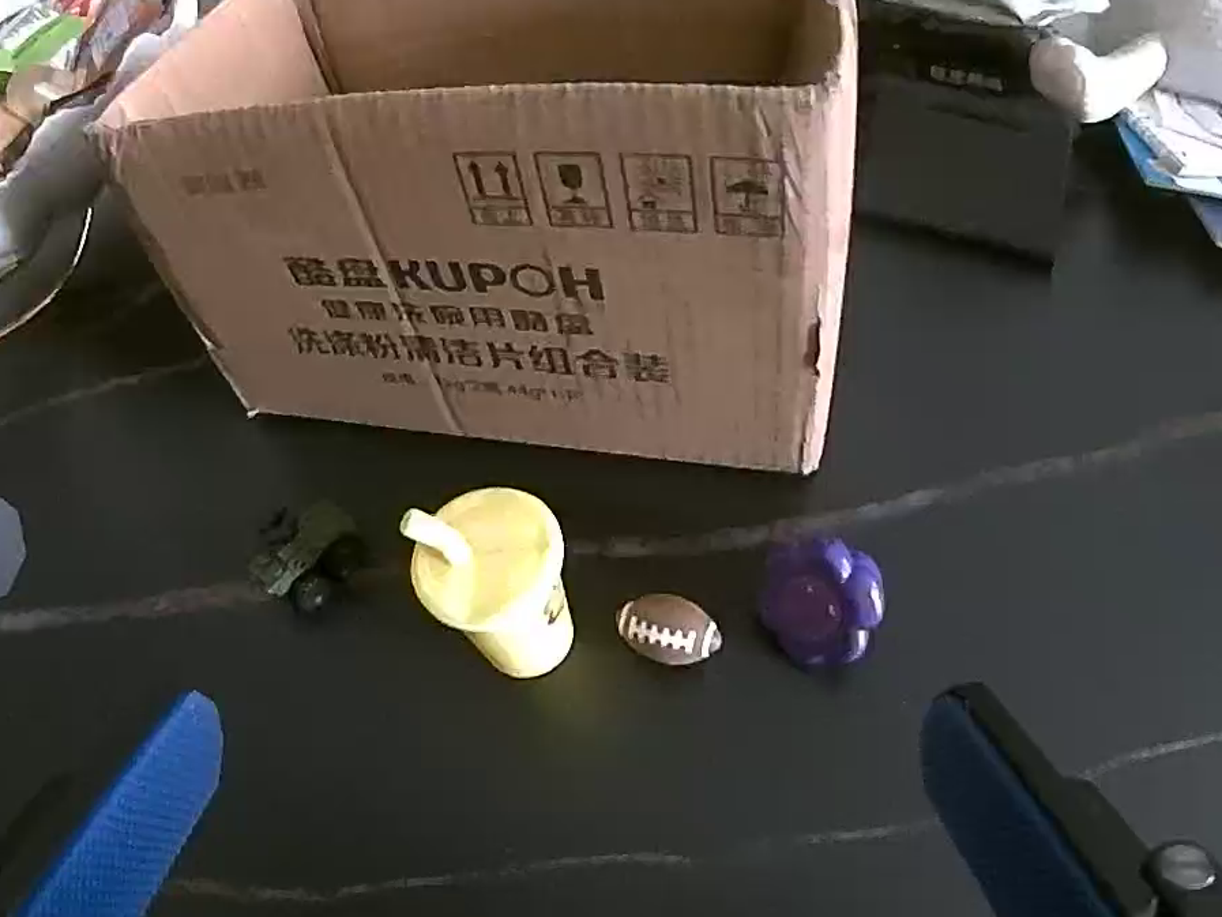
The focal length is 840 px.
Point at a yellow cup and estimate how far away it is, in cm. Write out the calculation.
Position in the image: (493, 547)
Endpoints: (420, 599), (561, 572)
Size in pixels = sqrt((561 - 420)^2 + (599 - 572)^2) = 144 px
True size: about 3.9 cm
Depth = focal length * true size / size in pixels = 840 * 3.9 / 144 = 22.8 cm
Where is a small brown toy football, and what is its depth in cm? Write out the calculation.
Position in the image: (660, 627)
Endpoints: (617, 629), (719, 629)
Size in pixels = 719 - 617 = 102 px
True size: about 3.1 cm
Depth = focal length * true size / size in pixels = 840 * 3.1 / 102 = 25.5 cm
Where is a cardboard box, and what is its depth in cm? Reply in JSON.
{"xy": [493, 177], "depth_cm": 20.5}
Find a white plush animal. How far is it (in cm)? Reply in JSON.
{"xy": [1196, 30], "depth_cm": 30.4}
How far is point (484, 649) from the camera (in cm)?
24.5
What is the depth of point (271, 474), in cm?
32.9
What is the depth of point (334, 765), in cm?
25.2
